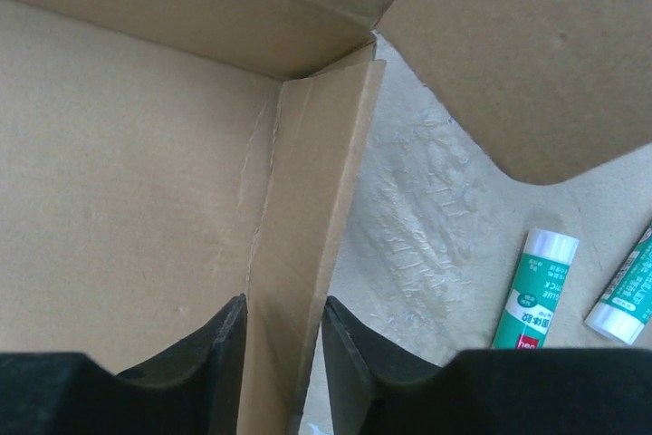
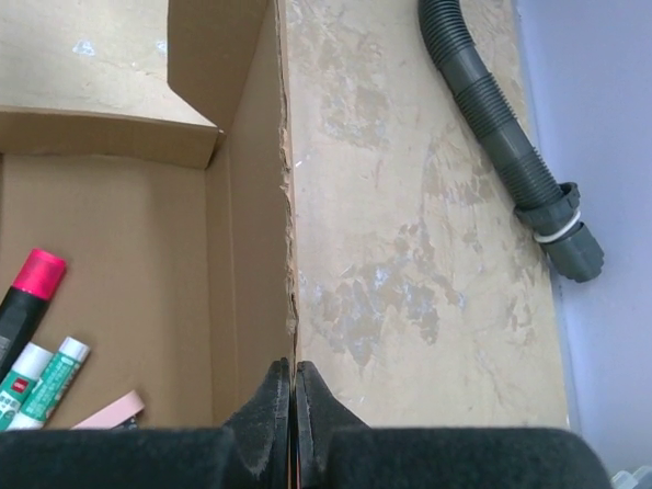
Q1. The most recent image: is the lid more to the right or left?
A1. Left

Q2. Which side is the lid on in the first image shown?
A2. Right

